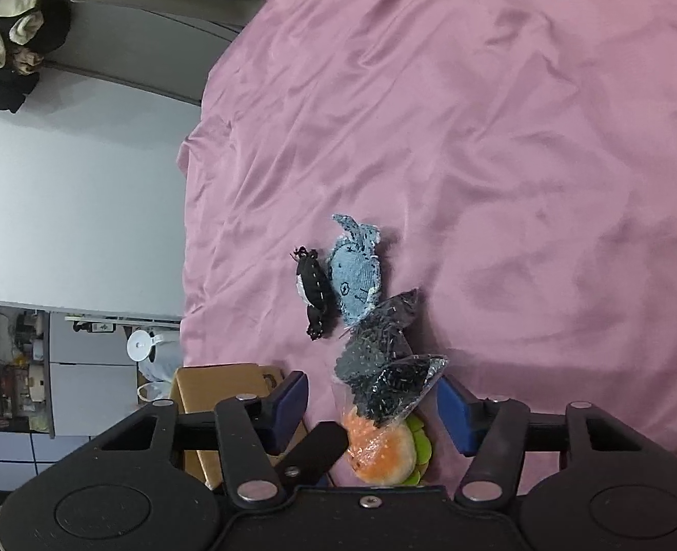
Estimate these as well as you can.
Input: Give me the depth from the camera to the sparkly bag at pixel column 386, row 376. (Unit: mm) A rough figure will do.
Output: Approximately 179 millimeters
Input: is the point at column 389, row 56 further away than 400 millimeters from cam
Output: Nope
